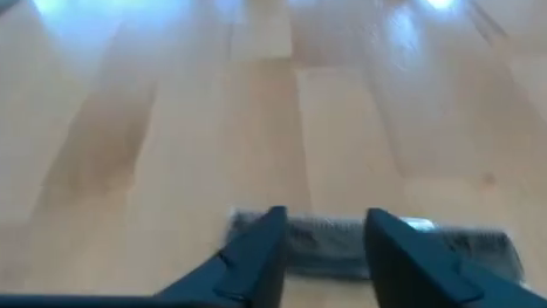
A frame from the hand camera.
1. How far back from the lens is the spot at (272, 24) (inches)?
11.9 in from the camera.
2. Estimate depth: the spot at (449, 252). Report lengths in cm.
Around 7.5 cm.
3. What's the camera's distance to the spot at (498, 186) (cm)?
Estimated at 18.3 cm.
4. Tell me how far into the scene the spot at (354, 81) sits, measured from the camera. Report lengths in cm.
It's about 24.6 cm away.
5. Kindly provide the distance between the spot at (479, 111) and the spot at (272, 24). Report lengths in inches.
Estimated: 6.6 in.
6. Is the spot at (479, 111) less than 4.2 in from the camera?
no
